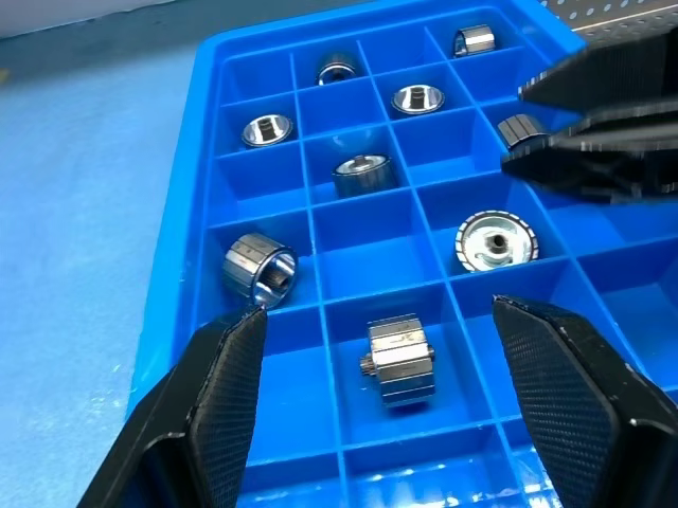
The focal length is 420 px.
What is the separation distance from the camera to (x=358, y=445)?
13.9cm

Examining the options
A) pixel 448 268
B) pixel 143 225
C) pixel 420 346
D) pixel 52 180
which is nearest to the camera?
pixel 420 346

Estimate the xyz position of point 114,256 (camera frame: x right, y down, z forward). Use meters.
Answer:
(-0.137, -0.001, 0.252)

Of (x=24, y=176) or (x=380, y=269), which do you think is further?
(x=24, y=176)

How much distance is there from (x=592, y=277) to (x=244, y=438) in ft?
0.53

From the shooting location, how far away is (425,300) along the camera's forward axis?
17.6 centimetres

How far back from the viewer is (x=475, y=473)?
0.488 feet

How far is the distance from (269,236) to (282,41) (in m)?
0.17

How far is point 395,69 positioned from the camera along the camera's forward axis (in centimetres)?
32.0

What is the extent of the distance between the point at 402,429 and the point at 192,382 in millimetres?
120

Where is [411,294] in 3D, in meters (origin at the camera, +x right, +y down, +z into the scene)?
(0.030, 0.015, 0.172)

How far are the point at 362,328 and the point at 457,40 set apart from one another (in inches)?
9.47

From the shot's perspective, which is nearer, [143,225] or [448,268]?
[448,268]

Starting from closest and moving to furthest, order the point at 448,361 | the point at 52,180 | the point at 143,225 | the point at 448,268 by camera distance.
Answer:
the point at 448,361 < the point at 448,268 < the point at 143,225 < the point at 52,180

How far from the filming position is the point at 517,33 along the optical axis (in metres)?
0.28

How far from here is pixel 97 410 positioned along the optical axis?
19.1 centimetres

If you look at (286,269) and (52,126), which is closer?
(286,269)

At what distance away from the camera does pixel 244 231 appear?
210 millimetres

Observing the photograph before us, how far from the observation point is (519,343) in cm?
9.2

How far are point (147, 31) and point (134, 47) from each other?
3.5 cm

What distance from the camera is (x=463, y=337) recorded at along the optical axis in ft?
0.51

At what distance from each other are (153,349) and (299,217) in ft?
0.31

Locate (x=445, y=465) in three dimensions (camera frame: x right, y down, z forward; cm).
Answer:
(3.9, 7.6, 15.2)
